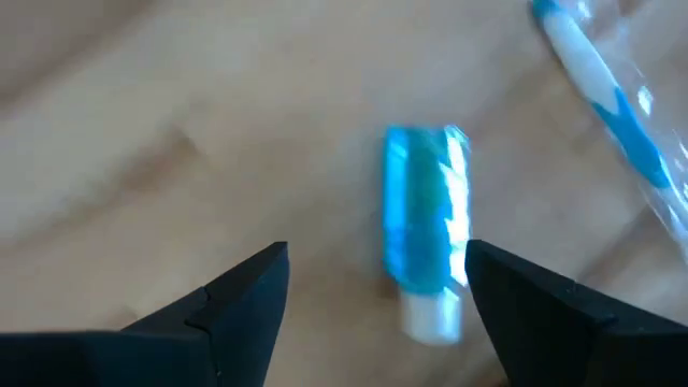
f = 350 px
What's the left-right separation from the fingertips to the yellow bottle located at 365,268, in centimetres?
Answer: I can't tell, because I don't see any yellow bottle.
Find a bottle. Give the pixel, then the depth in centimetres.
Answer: 425,227, 12.9 centimeters
